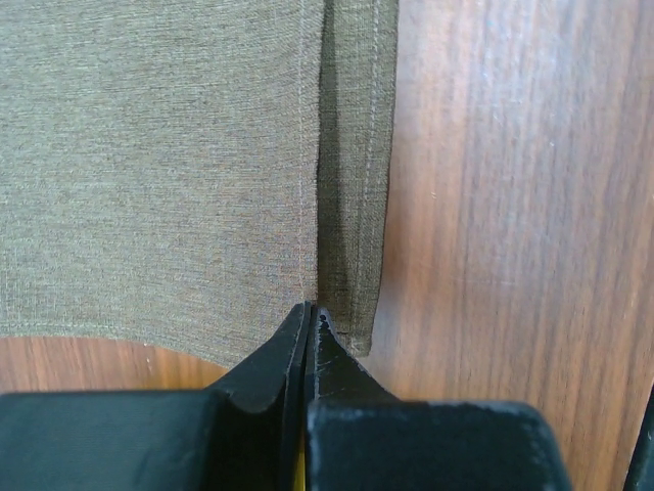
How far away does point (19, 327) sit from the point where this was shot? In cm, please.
21.9
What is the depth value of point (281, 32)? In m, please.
0.148
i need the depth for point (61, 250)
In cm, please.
20.0
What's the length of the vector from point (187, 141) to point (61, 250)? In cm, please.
9.4
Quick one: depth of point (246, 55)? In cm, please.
15.4
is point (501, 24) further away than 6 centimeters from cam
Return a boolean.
true
